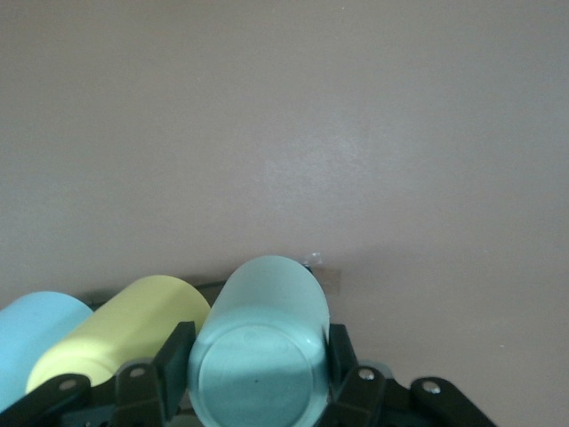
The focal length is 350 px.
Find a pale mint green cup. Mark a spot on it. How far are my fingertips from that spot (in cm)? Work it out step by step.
Where the fingertips would meet: at (264, 340), depth ≈ 16.4 cm
Pale mint green cup: at (258, 355), depth ≈ 12.8 cm
Ahead = object depth - fingertip depth = 12.8 - 16.4 = -3.6 cm
Right of the fingertips ≈ 0.0 cm
Down from the fingertips ≈ -0.7 cm
Straight-line distance = √(ahead² + right² + down²) = √((-3.6)² + 0.0² + (-0.7)²) = 3.7 cm
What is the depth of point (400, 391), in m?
0.111
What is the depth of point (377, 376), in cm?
11.2
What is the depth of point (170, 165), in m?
0.312
